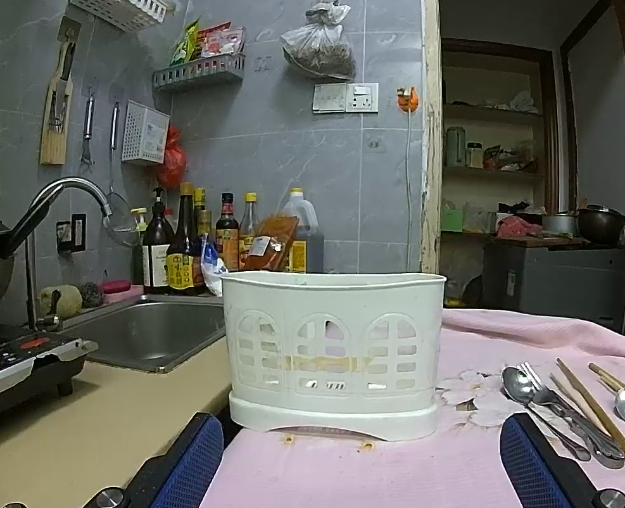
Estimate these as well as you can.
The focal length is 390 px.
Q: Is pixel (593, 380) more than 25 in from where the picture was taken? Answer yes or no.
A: No.
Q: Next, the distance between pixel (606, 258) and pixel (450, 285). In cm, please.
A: 99.8 cm.
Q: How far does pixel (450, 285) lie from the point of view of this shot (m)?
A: 2.088 m.
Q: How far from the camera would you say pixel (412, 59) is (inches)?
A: 36.9 in.
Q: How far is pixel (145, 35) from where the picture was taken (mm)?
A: 923 mm.
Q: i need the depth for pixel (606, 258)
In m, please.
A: 1.165 m.
